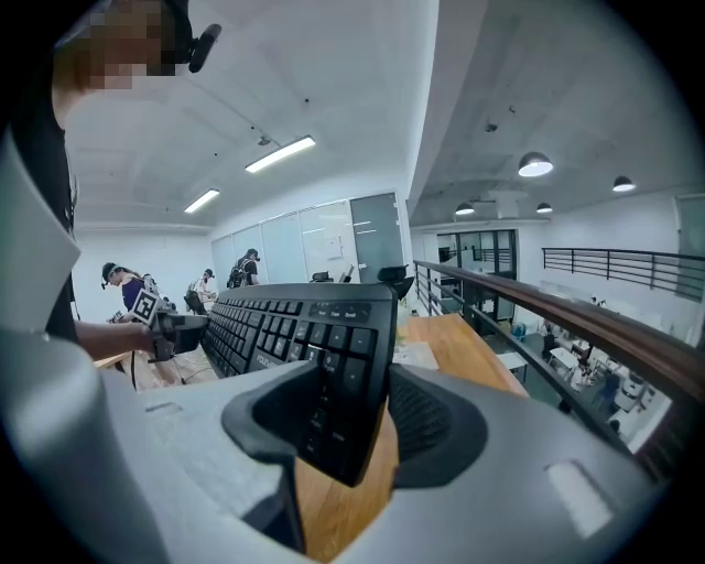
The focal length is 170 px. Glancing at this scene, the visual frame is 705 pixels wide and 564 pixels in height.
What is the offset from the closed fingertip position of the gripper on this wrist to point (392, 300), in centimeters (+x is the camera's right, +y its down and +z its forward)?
(3.2, -4.0, 0.3)

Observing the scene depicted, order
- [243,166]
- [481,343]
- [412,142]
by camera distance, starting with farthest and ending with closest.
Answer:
[243,166] > [412,142] > [481,343]

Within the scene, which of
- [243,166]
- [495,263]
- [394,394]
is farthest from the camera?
[495,263]

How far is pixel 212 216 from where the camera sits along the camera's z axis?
3928 millimetres

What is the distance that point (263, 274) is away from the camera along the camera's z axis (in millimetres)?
3718

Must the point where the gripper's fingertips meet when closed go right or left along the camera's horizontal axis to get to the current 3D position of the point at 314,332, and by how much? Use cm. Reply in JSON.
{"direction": "left", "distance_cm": 2.3}

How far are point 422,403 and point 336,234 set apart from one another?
3324mm

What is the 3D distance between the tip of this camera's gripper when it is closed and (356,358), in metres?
0.009

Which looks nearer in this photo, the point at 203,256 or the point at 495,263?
the point at 203,256

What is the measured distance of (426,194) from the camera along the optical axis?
4507mm

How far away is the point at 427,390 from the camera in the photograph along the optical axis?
0.067 meters

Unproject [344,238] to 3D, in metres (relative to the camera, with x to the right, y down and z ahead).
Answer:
(-0.212, -0.825, 3.194)

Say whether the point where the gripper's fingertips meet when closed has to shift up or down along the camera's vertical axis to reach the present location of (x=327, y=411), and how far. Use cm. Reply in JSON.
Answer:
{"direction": "down", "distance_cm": 3.7}

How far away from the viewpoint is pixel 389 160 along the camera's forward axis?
2.716 metres

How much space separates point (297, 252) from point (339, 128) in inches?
99.96

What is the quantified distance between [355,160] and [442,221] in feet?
10.895

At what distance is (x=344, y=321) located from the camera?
0.378 ft

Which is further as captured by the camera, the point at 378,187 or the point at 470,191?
the point at 470,191

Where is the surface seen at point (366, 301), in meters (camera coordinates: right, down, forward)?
(0.008, 0.015, 0.116)

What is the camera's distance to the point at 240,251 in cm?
380.3

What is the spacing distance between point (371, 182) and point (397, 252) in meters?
1.442

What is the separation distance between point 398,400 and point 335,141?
3.643 m

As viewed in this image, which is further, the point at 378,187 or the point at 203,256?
the point at 203,256

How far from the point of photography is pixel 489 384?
0.343 m

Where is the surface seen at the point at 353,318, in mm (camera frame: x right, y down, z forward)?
(-1, 27, 113)

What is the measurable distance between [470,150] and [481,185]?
1718mm

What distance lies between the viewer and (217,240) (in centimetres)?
398.1
